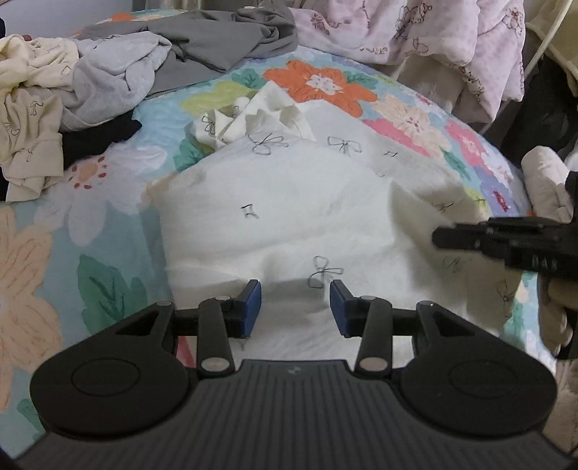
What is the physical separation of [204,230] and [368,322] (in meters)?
0.11

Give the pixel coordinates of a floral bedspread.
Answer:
(108,231)

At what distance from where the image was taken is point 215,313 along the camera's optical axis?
90 millimetres

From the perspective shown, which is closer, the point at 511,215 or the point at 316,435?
the point at 316,435

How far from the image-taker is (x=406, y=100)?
468 millimetres

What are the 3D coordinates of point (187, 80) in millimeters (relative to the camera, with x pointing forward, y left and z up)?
(301, 139, 190)

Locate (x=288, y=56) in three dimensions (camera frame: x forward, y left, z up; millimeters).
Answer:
(435, 7, 313)

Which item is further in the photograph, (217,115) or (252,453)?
(217,115)

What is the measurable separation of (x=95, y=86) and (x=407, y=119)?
0.46 metres

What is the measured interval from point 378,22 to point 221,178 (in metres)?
0.57

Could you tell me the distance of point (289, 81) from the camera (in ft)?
1.23

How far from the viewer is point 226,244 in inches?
6.33

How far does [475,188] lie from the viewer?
37.6cm

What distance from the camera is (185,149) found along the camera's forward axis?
24.6 centimetres

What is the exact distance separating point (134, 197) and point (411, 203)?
0.24 metres

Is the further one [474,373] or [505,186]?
[505,186]

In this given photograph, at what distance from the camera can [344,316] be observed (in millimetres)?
109

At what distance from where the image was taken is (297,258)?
0.18 metres
